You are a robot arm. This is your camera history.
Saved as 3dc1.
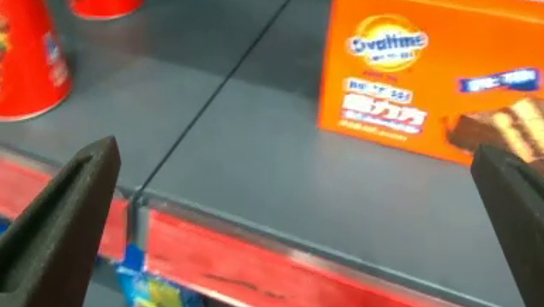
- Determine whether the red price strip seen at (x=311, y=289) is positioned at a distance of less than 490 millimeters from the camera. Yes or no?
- Yes
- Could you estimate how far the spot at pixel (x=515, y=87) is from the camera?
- 246 millimeters
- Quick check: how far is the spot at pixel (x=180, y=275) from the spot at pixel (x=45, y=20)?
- 184 millimeters
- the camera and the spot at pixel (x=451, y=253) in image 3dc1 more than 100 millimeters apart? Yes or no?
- Yes
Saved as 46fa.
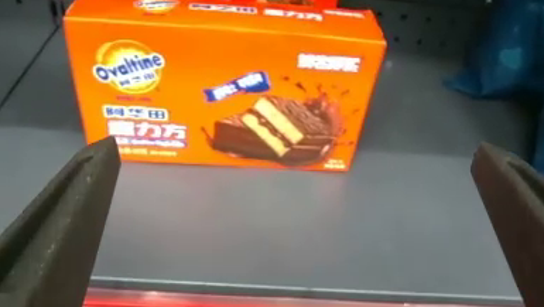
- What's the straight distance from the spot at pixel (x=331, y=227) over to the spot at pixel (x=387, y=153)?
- 93 millimeters
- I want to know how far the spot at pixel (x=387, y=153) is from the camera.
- 351 millimeters
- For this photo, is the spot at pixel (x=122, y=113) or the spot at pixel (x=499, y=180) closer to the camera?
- The spot at pixel (x=499, y=180)
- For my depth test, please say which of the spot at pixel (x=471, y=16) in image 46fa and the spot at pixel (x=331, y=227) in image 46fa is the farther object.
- The spot at pixel (x=471, y=16) in image 46fa
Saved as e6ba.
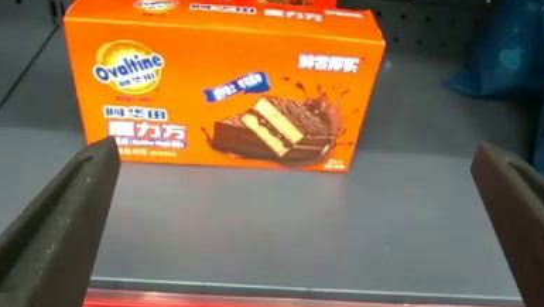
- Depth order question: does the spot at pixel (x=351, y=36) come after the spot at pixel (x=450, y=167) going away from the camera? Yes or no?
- No
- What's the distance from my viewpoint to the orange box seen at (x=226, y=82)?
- 270 millimeters
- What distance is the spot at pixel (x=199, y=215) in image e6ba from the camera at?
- 281 millimeters
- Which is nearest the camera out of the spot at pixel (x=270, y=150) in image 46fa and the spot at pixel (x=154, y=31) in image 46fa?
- The spot at pixel (x=154, y=31) in image 46fa
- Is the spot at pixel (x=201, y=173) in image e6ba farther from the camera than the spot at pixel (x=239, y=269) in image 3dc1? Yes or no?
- Yes
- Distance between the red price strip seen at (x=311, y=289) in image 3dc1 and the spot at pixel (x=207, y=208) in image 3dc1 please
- 73 millimeters
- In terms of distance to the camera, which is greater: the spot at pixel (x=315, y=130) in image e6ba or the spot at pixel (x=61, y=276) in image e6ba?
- The spot at pixel (x=315, y=130) in image e6ba
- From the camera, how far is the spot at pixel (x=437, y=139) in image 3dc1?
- 285 millimeters
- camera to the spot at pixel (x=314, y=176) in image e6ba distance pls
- 322 millimeters
